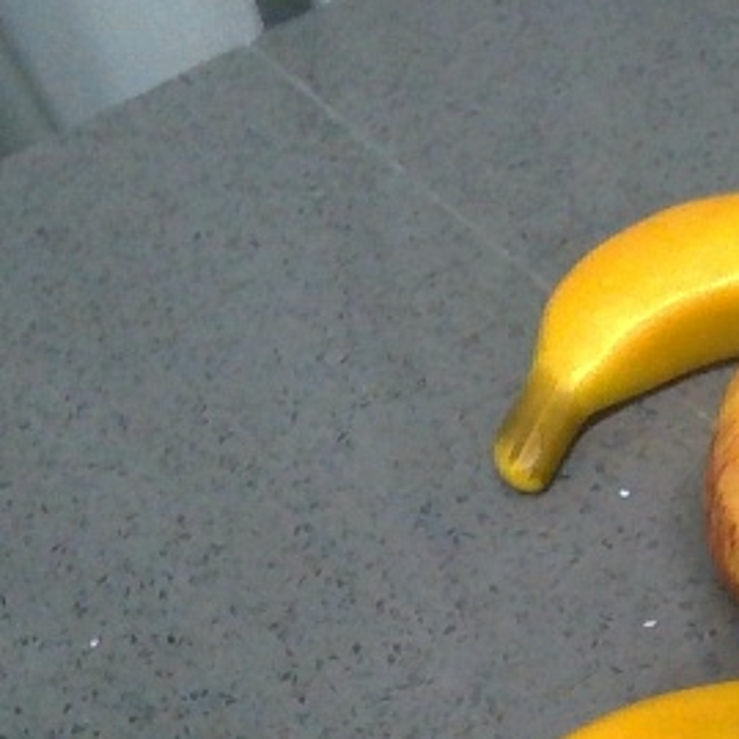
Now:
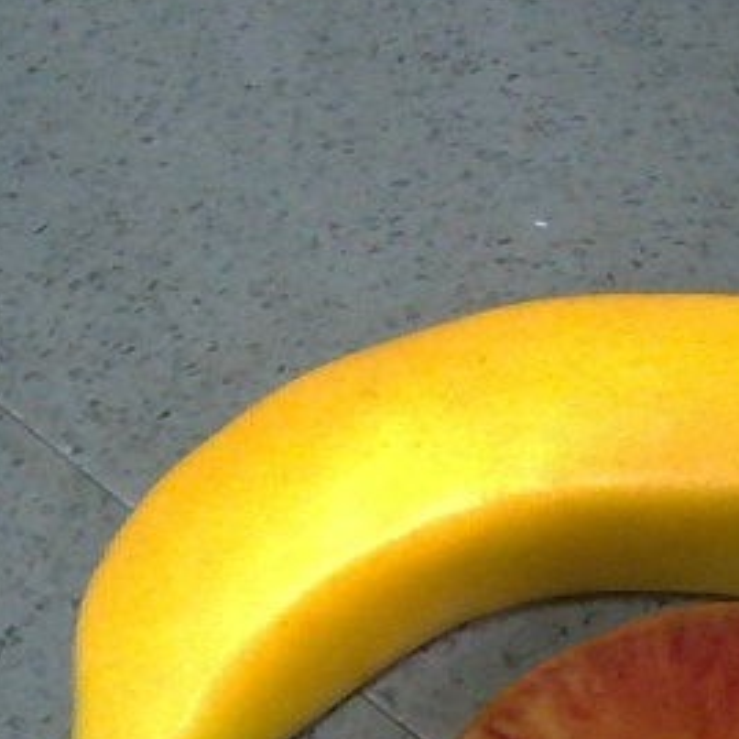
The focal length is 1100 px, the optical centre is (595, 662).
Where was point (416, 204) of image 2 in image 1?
[722, 147]
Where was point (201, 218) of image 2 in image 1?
[590, 139]
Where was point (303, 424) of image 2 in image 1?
[679, 225]
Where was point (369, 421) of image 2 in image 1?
[714, 227]
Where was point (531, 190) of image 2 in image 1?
out of view
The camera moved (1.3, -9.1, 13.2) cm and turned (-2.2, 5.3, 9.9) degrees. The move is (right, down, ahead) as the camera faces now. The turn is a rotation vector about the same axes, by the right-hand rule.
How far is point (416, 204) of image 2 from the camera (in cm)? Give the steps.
Same point in image 1: (722, 147)
Lens distortion: small
With the camera's turn undone = (722, 147) rotated by (2.2, -5.3, -9.9) degrees = (526, 90)
Disparity in y = 90 - 204 = -114 px
Pixels from centre = 90 - 662 = -572 px
Depth = (focal length × move down - pixels from centre × move ahead) / disparity = (1100 × (-9.1) - (-572) × 13.2) / (-114) = (-10010 - (-7550.4)) / (-114) = -2459.6 / (-114) = 21.6 cm
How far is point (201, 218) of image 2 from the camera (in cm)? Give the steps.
Same point in image 1: (590, 139)
Lens distortion: small
With the camera's turn undone = (590, 139) rotated by (2.2, -5.3, -9.9) degrees = (391, 99)
Disparity in x = 391 - 201 = 190 px
Pixels from centre = 391 - 595 = -204 px
Depth = (focal length × move right - pixels from centre × move ahead) / disparity = (1100 × 1.3 - (-204) × 13.2) / 190 = (1430 - (-2692.8)) / 190 = 4122.8 / 190 = 21.7 cm
